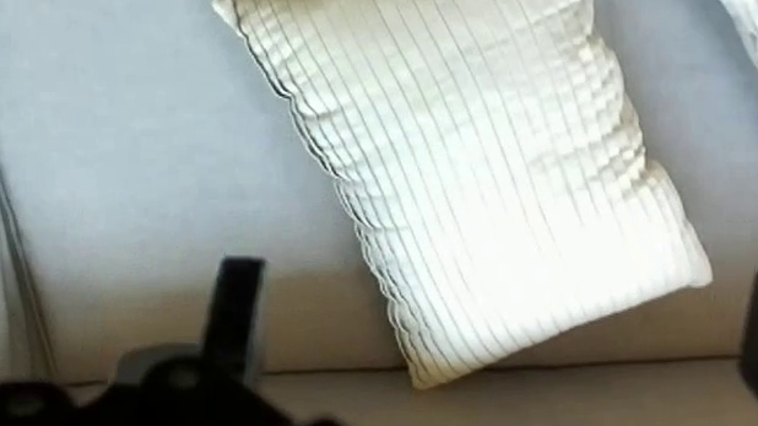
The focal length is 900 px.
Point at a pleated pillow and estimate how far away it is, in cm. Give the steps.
Location: (431, 52)
Edges: (319, 162), (607, 49)
Span in pixels = sqrt((607 - 319)^2 + (162 - 49)^2) = 309 px
Actual span: about 24.5 cm
Distance = focal length * actual span / span in pixels = 900 * 24.5 / 309 = 71.4 cm
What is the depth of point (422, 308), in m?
0.778
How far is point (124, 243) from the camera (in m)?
0.881
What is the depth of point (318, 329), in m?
0.903
